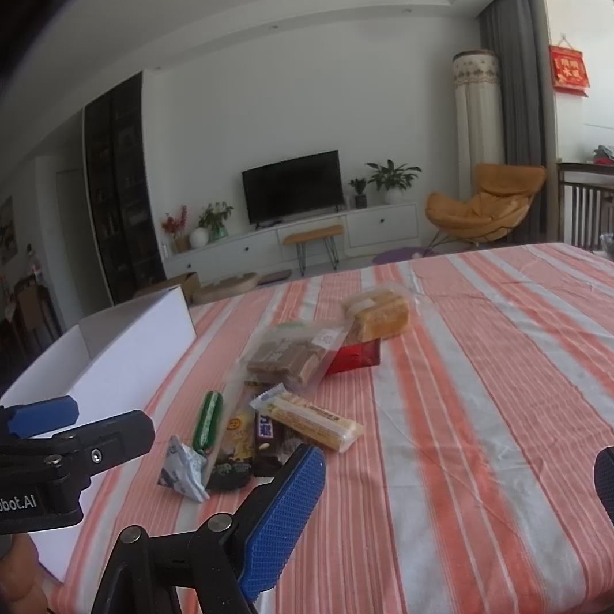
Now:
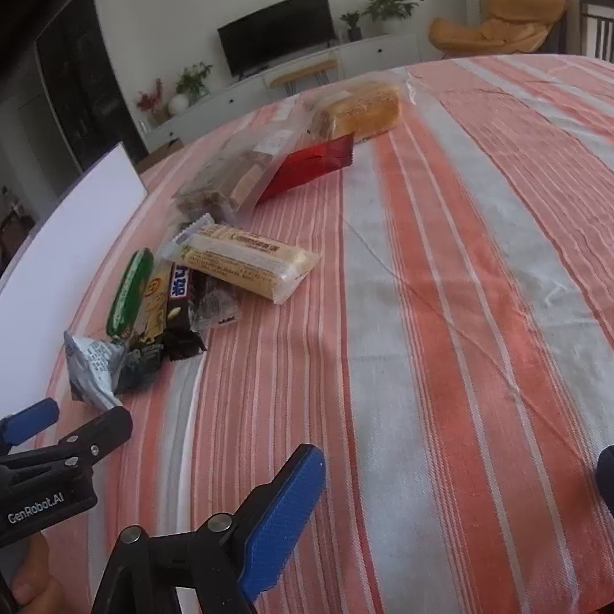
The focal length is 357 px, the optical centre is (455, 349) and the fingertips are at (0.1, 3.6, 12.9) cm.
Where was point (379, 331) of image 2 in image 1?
[404, 472]
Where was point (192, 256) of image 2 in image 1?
[278, 412]
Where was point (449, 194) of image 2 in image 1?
[443, 390]
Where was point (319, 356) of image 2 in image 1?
[368, 484]
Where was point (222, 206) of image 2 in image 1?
[289, 378]
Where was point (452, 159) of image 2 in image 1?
[445, 363]
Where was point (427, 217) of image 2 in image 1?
[429, 406]
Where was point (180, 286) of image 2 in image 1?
[266, 430]
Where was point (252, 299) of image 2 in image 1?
[320, 447]
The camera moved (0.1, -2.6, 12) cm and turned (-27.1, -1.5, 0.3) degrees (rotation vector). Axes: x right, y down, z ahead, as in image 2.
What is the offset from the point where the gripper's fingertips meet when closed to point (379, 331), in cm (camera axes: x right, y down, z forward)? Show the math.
Same point in image 1: (404, 472)
Lens distortion: too large to triangulate
Depth ≈ 15.1 cm
Right of the camera = (x - centre x) * depth / focal length = (379 - 455) * 15.1 / 357 = -3.2 cm
Down from the camera = (y - centre y) * depth / focal length = (331 - 349) * 15.1 / 357 = -0.8 cm
Offset = (right, down, depth) - fingertips = (-3.2, -0.8, 15.1) - (0.1, 3.6, 12.9) = (-3.3, -4.4, 2.2) cm
Between the fingers? no
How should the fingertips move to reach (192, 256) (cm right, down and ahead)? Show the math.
Same point in image 1: (278, 412)
Lens distortion: too large to triangulate
Depth ≈ 15.5 cm
Right of the camera ≈ -14.7 cm
Down from the camera ≈ -5.2 cm
Offset = (right, down, depth) - fingertips = (-14.7, -5.2, 15.5) - (0.1, 3.6, 12.9) = (-14.8, -8.8, 2.6) cm
Between the fingers? no
